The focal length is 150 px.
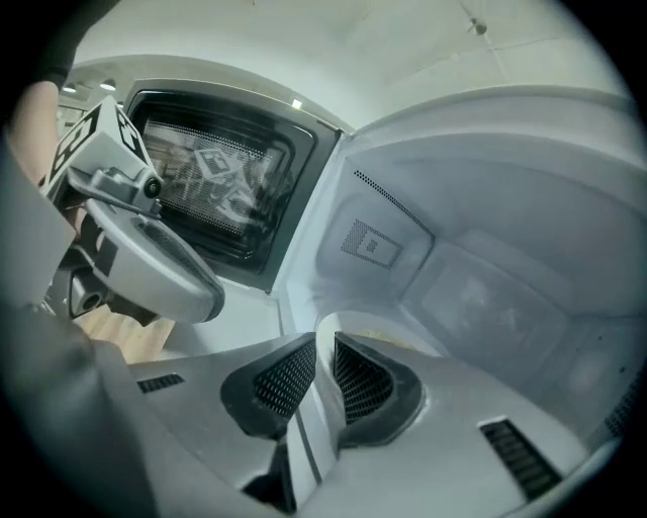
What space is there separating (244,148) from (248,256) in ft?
0.450

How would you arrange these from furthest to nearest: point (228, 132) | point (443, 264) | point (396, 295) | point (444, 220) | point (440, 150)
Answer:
point (396, 295) > point (443, 264) > point (444, 220) > point (228, 132) > point (440, 150)

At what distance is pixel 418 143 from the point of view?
0.074 m

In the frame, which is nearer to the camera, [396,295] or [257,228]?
[257,228]

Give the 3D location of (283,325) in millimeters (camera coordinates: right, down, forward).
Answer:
(-48, 77, 169)

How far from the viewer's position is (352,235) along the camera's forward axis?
0.233 metres

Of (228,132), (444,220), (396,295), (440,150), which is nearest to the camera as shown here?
(440,150)

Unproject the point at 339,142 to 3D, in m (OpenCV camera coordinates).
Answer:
(0.018, -0.138, 0.155)

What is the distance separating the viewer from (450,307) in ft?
0.751

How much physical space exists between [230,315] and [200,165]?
19.2cm

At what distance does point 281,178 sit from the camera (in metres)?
0.167

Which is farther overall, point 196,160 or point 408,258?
point 408,258

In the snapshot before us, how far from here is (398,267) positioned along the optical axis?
30.2 cm

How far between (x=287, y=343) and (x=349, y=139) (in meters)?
0.210

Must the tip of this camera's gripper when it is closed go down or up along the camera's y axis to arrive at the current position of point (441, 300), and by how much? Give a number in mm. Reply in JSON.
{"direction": "down", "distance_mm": 26}

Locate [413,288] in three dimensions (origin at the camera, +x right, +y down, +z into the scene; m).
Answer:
(0.196, 0.064, 0.305)

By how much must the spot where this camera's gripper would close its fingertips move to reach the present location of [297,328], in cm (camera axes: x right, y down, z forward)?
(-1.9, 1.4, 3.4)

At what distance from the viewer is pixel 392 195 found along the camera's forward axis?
0.640ft

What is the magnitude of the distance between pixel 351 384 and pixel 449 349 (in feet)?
0.801

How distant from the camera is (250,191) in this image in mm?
173

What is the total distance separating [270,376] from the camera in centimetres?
6.2

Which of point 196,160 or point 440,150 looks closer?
point 440,150

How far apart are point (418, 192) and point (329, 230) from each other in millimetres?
118

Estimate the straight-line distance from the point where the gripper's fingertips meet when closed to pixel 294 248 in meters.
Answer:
0.117

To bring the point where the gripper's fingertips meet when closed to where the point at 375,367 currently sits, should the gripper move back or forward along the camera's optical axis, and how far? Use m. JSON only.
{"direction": "back", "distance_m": 0.042}

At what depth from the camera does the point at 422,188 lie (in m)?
0.139

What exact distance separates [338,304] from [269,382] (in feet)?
0.537
